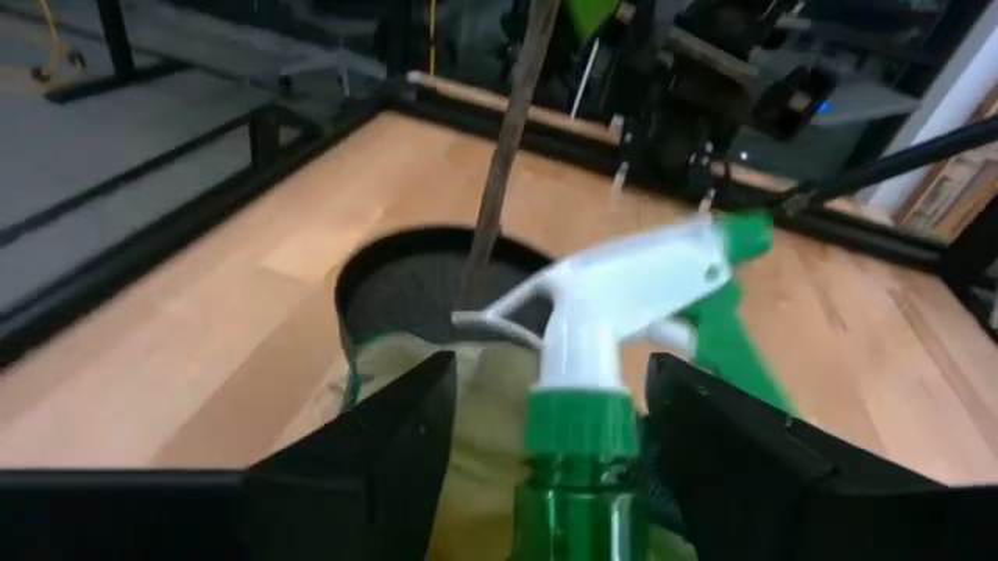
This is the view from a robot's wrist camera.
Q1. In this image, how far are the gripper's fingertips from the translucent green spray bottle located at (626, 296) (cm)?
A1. ~4.2 cm

